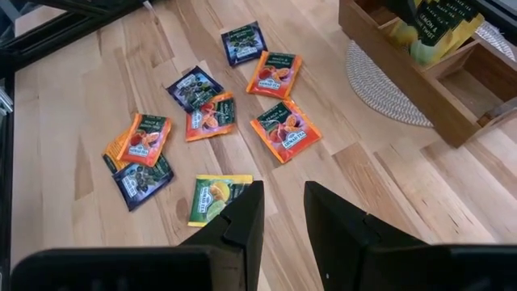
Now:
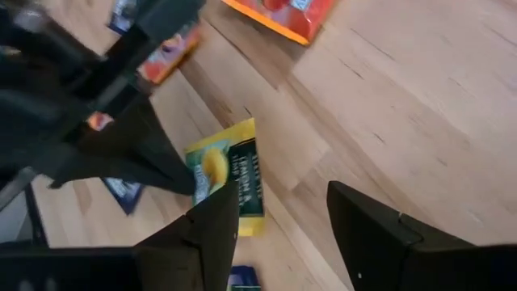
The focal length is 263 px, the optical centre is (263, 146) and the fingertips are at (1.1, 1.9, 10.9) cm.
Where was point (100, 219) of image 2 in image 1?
[95, 207]
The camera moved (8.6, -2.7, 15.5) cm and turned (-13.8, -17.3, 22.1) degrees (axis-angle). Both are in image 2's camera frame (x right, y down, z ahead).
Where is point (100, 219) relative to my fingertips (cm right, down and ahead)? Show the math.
Match in image 1: (95, 207)
Lens distortion: small
With the camera's turn undone = (95, 207) rotated by (13.8, 17.3, -22.1) degrees = (212, 176)
Shift in x = 212 − 100 = 112 px
Pixels from centre = 212 − 263 = -51 px
Depth = (focal length × move right − pixels from centre × move ahead) ÷ shift = (263 × 8.6 − (-51) × 15.5) ÷ 112 = (2261.8 − (-790.5)) ÷ 112 = 3052.3 ÷ 112 = 27.3 cm
Right of the camera ≈ -17.2 cm
Down from the camera ≈ 7.7 cm
Offset = (right, down, depth) − fingertips = (-17.2, 7.7, 27.3) − (1.1, 1.9, 10.9) = (-18.3, 5.8, 16.4) cm
Would the fingertips close on that exact spot? no
